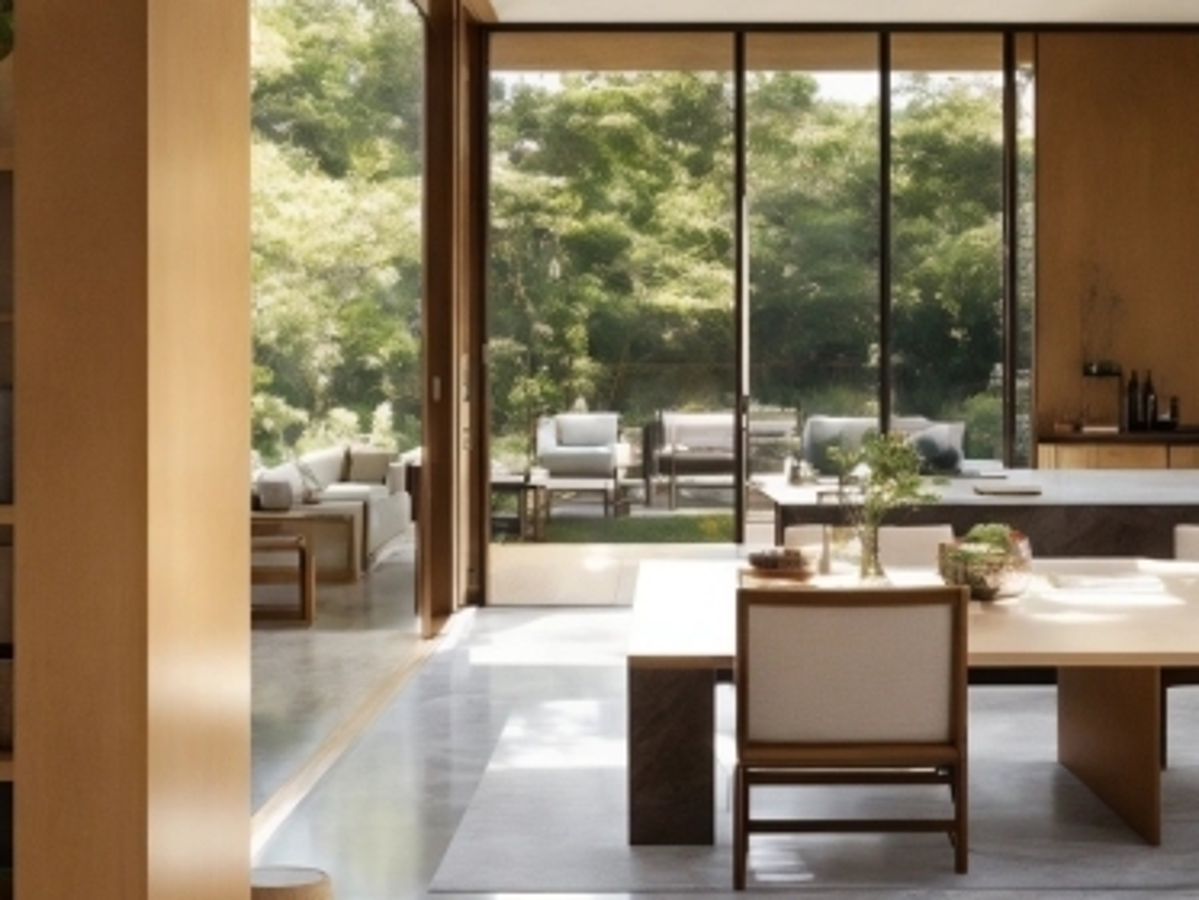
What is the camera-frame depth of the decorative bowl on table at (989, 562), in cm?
621.5
